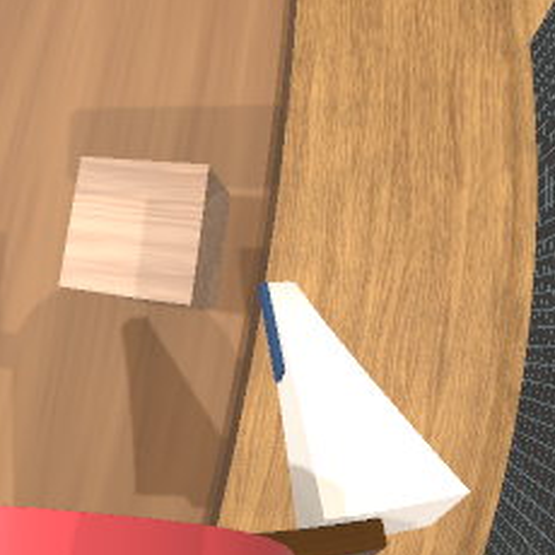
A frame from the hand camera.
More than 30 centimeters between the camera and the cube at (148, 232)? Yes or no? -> No
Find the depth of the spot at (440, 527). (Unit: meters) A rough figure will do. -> Approx. 0.79 meters
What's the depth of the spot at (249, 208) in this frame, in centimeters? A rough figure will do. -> Approx. 19 centimeters
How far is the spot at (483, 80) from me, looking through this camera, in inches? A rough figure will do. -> Approx. 33 inches
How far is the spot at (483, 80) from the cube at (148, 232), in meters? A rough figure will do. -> Approx. 0.83 meters
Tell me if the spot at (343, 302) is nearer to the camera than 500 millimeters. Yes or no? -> No
